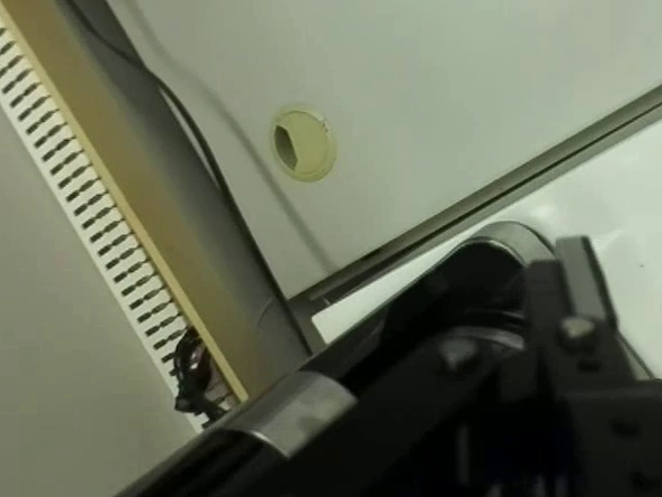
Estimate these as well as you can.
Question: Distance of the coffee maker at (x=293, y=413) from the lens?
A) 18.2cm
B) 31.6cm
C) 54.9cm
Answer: B

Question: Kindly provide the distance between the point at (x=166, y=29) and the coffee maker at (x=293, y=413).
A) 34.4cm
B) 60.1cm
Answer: B

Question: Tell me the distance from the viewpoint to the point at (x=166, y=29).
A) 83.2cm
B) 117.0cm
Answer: A

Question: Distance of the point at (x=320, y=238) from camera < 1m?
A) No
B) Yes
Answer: B

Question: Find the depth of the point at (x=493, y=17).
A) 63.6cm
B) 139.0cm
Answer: A

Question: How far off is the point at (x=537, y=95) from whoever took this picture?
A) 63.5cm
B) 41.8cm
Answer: A

